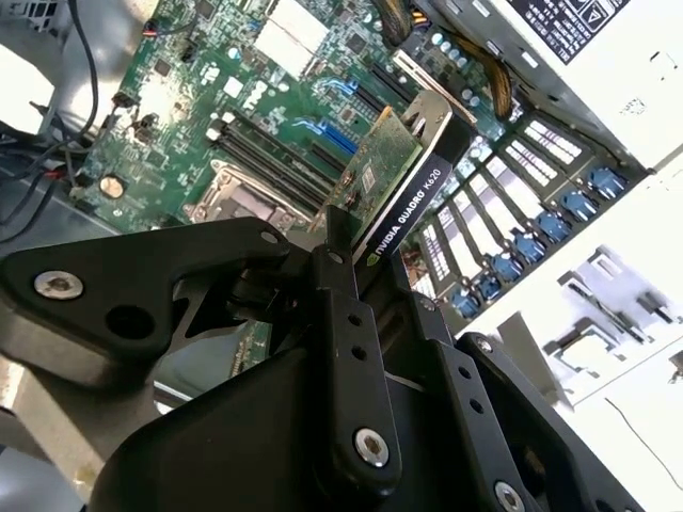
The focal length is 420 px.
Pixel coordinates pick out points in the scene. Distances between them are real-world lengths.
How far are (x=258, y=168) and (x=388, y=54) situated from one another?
0.146 m

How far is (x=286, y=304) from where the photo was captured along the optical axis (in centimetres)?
11.4

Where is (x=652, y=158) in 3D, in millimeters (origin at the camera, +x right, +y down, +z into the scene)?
(169, -53, 227)

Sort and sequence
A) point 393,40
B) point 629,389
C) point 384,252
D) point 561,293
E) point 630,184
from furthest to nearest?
point 629,389, point 561,293, point 393,40, point 630,184, point 384,252

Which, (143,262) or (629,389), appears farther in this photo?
(629,389)

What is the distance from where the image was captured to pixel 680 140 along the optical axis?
22.1 cm

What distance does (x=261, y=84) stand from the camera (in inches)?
13.62

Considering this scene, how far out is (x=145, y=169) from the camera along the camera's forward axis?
38.4cm

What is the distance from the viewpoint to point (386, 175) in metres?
0.135

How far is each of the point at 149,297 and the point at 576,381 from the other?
614 millimetres

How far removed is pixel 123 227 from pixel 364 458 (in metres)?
0.420

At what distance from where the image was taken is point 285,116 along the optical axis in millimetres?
359

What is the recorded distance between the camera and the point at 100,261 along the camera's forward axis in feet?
0.252

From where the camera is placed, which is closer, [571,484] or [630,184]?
[571,484]

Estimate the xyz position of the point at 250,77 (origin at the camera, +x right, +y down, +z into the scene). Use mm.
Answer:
(-74, -145, 343)

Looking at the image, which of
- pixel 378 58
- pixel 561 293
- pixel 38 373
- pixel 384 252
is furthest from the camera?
pixel 561 293

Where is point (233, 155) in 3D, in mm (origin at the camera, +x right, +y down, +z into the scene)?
(-95, -89, 373)

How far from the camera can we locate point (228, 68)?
34.0cm

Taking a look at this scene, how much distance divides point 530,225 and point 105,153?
0.361m

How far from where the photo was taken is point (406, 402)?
8.2cm

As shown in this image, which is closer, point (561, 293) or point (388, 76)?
point (388, 76)

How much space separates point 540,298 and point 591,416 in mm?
312

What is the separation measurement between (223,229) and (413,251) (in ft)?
1.061
